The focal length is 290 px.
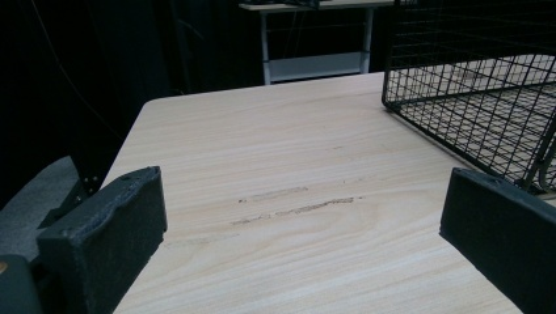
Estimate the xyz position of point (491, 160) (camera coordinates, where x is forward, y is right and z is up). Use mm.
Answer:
(261, 197, -3)

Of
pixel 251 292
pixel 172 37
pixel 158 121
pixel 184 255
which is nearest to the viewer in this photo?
pixel 251 292

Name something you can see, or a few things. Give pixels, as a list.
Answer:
- basket (472, 98)

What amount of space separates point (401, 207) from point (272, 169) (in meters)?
0.120

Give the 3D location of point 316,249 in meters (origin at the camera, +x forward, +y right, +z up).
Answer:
(0.187, 0.025, -0.061)

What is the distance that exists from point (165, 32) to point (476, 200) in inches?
56.17

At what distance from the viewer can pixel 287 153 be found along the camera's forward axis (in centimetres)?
30.2

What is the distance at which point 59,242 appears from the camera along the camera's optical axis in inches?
2.04

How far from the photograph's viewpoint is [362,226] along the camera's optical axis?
0.201m

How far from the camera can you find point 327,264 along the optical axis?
0.175 m

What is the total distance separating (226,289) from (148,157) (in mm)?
205

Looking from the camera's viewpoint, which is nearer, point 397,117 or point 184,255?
point 184,255

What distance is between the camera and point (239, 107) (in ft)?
1.435

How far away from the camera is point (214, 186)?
0.259 meters

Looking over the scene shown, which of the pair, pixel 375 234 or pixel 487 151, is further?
pixel 487 151

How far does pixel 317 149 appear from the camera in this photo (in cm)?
30.5

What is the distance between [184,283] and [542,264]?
16.6 centimetres

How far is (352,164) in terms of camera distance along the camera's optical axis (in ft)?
0.906
